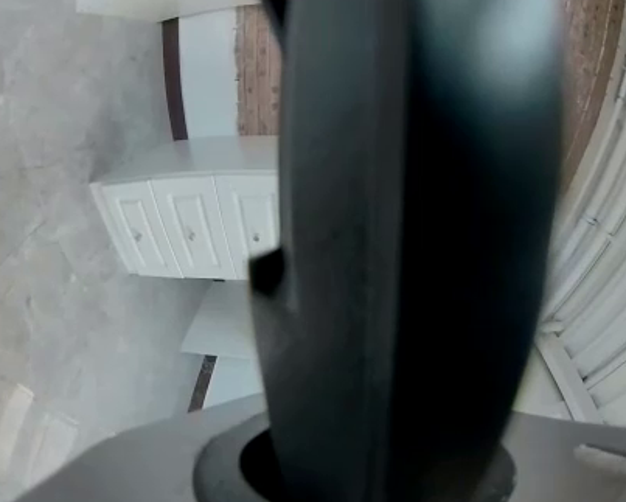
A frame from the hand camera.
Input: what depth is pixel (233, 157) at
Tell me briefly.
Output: Pixel (233, 157) lies at roughly 76.9cm from the camera.
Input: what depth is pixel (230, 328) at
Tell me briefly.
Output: Pixel (230, 328) lies at roughly 137.6cm from the camera.
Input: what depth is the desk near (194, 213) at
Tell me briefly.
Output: The desk near (194, 213) lies at roughly 71.3cm from the camera.
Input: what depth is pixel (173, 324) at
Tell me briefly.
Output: Pixel (173, 324) lies at roughly 119.4cm from the camera.
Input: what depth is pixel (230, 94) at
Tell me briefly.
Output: Pixel (230, 94) lies at roughly 106.9cm from the camera.
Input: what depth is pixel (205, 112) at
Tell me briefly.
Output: Pixel (205, 112) lies at roughly 111.4cm from the camera.
